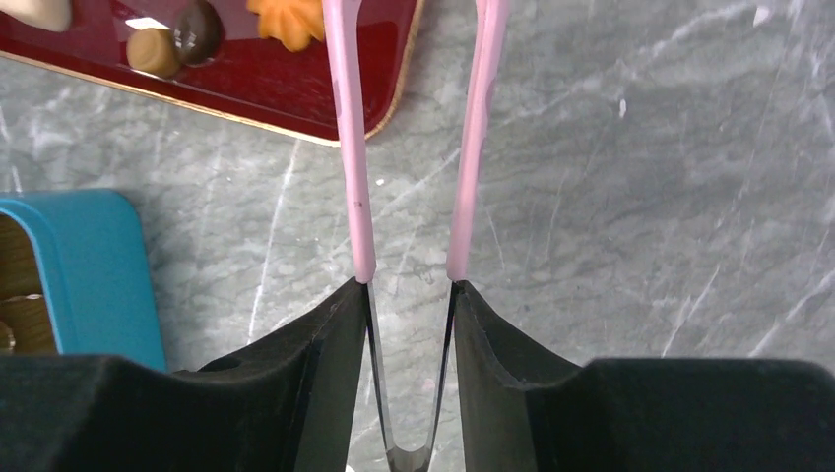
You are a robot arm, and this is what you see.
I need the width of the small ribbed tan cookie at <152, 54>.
Around 23 mm, I'd say.
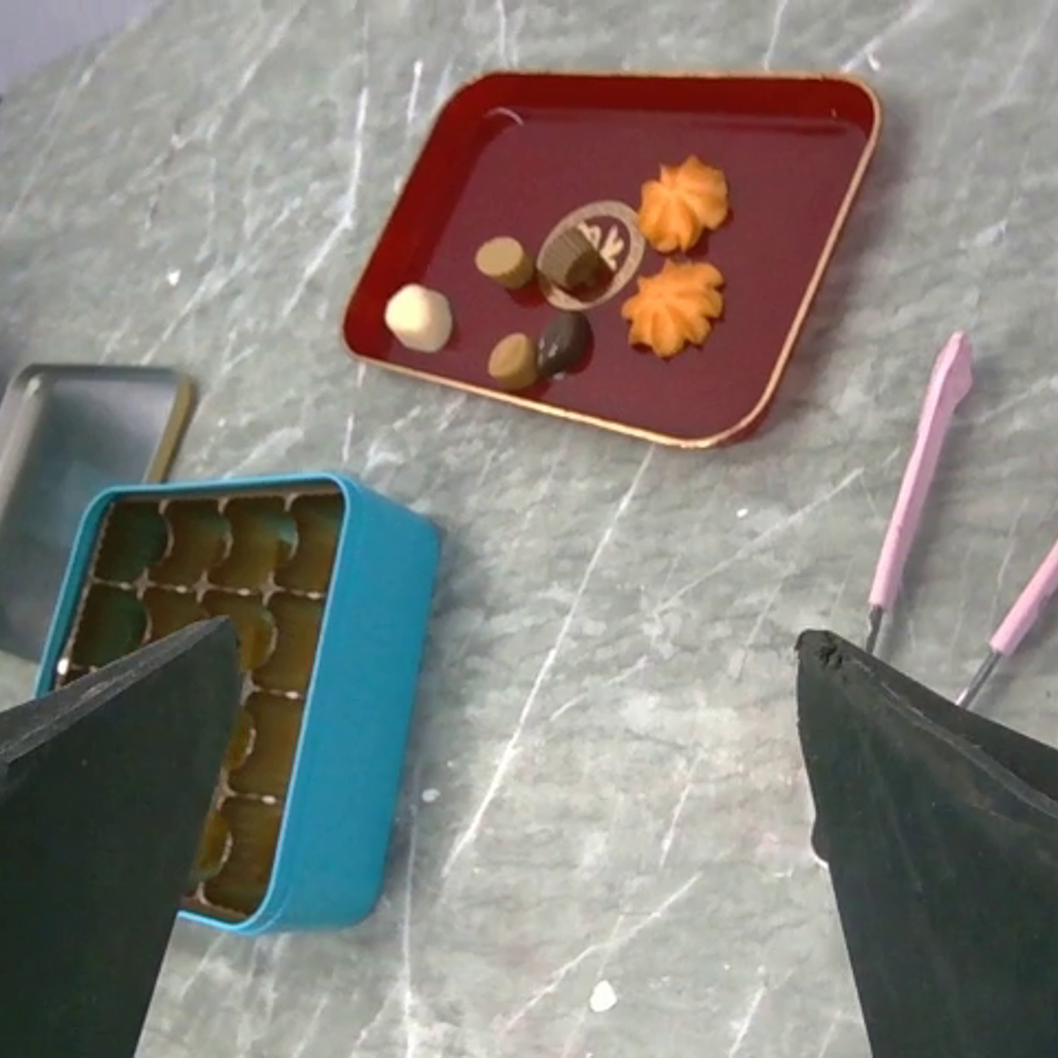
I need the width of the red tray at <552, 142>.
Around 164 mm, I'd say.
